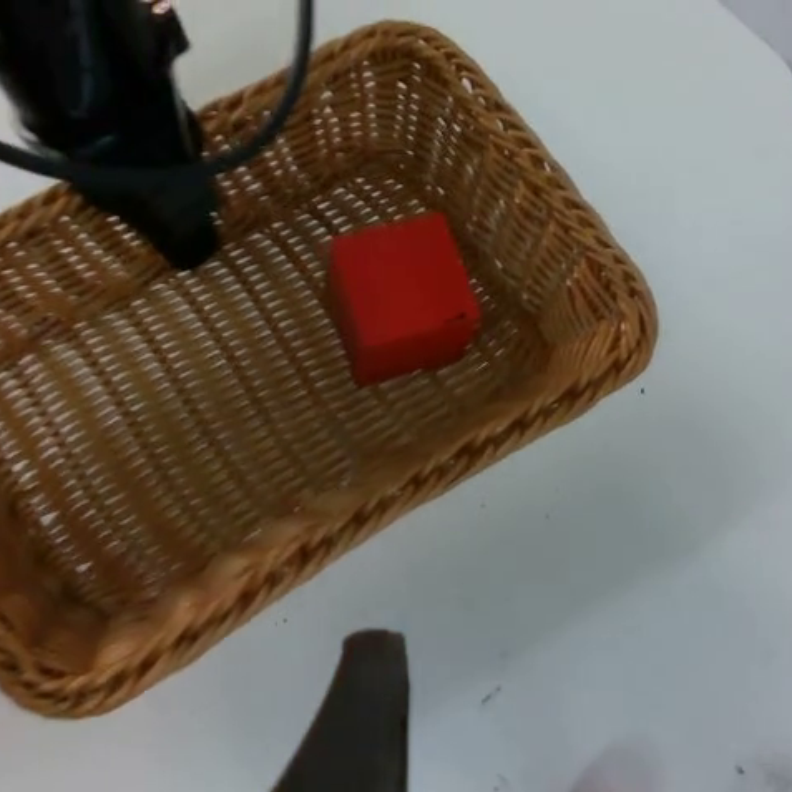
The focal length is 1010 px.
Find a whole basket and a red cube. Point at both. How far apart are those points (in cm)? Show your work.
Whole basket: pixel (523, 417), depth ≈ 40.3 cm
Red cube: pixel (402, 298), depth ≈ 46.2 cm
Gap across the image ≈ 7.2 cm
Depth gap = 46.2 − 40.3 = 5.9 cm
Straight-line distance = √(gap across the image² + depth gap²) = √(7.2² + 5.9²) = 9.3 cm
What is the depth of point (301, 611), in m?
0.480
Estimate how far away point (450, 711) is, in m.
0.464
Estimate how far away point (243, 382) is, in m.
0.511
